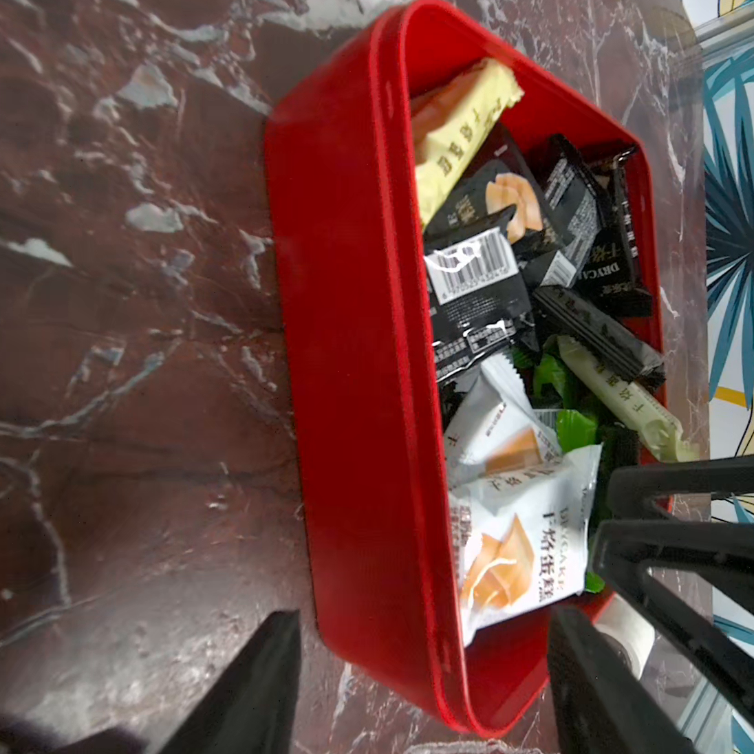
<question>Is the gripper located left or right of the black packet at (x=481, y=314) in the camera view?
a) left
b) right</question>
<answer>a</answer>
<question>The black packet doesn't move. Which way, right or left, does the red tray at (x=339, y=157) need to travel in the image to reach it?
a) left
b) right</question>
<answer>b</answer>
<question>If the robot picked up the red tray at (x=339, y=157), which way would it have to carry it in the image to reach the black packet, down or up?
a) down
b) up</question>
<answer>a</answer>
